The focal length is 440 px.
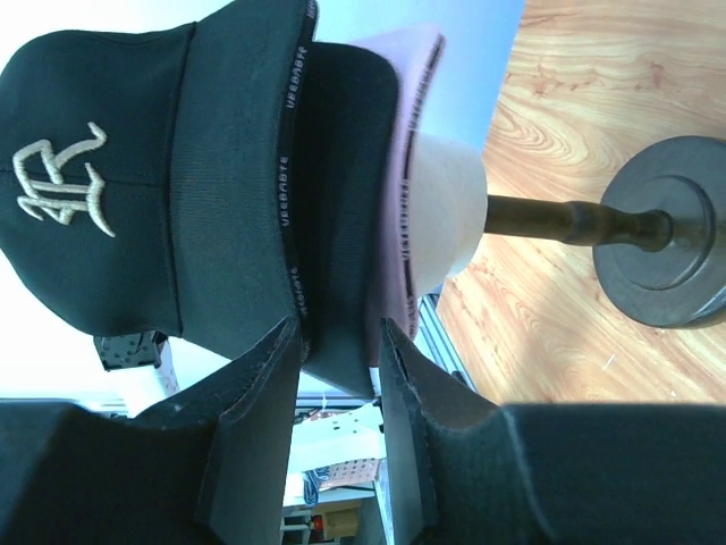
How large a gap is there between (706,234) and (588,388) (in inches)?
8.00

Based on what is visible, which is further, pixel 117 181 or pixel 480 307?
pixel 480 307

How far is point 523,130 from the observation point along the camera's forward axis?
59.9 centimetres

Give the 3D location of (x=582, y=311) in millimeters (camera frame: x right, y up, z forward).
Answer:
(239, -45, 470)

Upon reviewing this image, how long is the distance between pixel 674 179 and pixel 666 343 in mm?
136

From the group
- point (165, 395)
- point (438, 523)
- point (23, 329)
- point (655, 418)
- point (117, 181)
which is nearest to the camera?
point (655, 418)

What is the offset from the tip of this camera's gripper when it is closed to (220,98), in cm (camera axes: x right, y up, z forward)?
(-4.5, 8.3, 1.4)

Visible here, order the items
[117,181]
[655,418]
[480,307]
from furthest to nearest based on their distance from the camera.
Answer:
[480,307] → [117,181] → [655,418]

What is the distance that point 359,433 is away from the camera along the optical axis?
613mm

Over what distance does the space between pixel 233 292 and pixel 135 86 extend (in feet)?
0.32

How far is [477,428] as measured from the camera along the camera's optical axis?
0.136ft

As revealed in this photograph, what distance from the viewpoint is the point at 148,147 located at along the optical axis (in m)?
0.18

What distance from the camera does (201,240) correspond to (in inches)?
6.81

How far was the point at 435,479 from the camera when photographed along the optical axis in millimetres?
56

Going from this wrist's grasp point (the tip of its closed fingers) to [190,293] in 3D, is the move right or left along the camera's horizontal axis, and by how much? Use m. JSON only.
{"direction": "left", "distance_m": 0.069}

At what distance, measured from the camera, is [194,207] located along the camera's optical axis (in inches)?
6.68

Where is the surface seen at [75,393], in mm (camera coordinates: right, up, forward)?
(-581, -253, 892)

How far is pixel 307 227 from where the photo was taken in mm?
148

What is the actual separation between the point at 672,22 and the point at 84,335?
3.191ft

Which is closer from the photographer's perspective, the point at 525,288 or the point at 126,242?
the point at 126,242

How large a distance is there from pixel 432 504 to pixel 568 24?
1.984ft

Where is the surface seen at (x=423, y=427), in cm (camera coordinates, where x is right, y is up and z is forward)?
(0.9, -2.2, 6.2)

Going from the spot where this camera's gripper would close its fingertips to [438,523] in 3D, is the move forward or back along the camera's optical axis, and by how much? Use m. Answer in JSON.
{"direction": "back", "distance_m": 0.087}

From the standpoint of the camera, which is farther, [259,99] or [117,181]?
[117,181]

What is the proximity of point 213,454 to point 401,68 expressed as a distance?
0.413 feet

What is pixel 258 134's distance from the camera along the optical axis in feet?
0.47

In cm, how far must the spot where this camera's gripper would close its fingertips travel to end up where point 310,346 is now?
2.2
